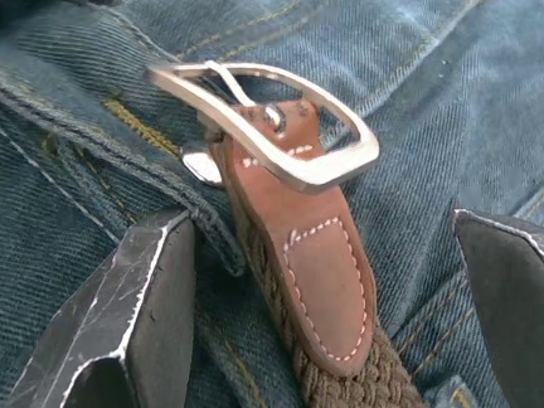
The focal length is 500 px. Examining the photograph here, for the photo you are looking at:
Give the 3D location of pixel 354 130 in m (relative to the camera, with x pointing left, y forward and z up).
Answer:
(-0.020, 0.119, 0.018)

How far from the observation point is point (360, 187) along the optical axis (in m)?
0.12

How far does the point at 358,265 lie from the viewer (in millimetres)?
104

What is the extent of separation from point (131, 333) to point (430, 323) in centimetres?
7.7

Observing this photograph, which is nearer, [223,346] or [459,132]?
[223,346]

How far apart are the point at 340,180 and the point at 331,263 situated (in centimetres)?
1.7

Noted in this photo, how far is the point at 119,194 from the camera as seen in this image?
101mm

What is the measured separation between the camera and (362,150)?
0.11 m

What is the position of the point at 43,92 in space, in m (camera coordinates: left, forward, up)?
(0.045, 0.098, 0.022)

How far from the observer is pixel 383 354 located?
105mm

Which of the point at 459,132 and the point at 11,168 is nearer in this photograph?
the point at 11,168

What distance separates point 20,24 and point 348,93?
8.0 centimetres

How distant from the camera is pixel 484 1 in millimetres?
178

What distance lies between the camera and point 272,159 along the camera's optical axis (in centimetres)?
9.3

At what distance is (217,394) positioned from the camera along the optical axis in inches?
4.00

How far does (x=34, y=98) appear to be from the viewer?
0.314 ft

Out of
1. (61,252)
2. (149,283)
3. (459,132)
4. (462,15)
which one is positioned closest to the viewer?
(149,283)

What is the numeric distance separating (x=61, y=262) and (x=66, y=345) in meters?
0.04

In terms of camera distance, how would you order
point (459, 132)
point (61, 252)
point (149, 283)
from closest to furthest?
point (149, 283) → point (61, 252) → point (459, 132)

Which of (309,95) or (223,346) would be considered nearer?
(223,346)

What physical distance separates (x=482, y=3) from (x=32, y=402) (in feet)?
0.62

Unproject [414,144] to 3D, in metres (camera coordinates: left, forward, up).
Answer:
(-0.040, 0.135, 0.017)

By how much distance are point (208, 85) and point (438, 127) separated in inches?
2.71
